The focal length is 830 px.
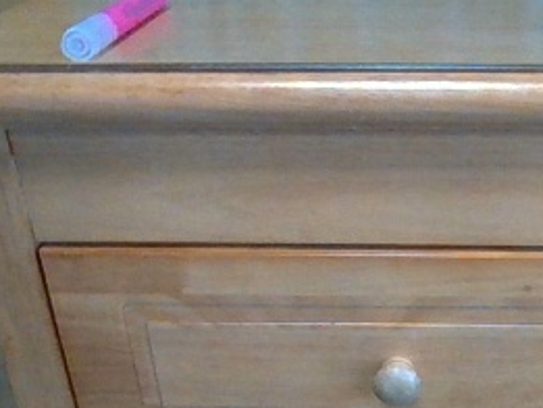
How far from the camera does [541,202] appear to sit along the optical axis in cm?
39.8

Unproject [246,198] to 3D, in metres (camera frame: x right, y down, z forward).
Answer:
(-0.011, -0.002, 0.423)

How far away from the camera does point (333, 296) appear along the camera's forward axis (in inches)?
17.22

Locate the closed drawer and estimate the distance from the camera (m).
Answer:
[402, 363], 0.441 m

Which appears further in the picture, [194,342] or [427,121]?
[194,342]

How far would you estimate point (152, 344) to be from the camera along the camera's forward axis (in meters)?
0.47

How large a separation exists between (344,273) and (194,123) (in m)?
0.11

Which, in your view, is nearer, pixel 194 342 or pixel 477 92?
pixel 477 92

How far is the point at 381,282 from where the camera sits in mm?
429

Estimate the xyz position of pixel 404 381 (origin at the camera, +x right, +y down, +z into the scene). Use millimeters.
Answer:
(72, 96, 436)

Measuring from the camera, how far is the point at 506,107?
36.9 cm

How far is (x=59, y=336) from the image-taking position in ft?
1.58

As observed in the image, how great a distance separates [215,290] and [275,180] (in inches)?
2.88

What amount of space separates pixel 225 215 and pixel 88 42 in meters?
0.10

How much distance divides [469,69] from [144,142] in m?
0.16

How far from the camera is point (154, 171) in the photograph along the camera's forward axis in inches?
16.70

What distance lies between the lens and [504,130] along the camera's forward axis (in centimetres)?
38.5
